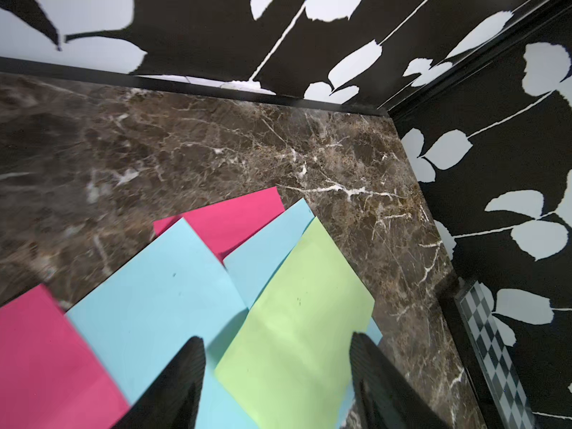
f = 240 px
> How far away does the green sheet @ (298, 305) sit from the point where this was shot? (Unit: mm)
Roughly 274mm.
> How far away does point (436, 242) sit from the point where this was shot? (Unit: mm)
Roughly 551mm.
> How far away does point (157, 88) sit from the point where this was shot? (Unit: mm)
Roughly 259mm.
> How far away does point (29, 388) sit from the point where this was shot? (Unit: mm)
Roughly 140mm.
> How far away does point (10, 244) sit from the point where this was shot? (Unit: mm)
Roughly 150mm.
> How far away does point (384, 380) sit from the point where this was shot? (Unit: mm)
Roughly 72mm.
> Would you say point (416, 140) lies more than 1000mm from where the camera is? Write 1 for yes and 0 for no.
0
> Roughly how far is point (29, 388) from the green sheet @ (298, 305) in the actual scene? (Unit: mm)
Looks like 216mm.
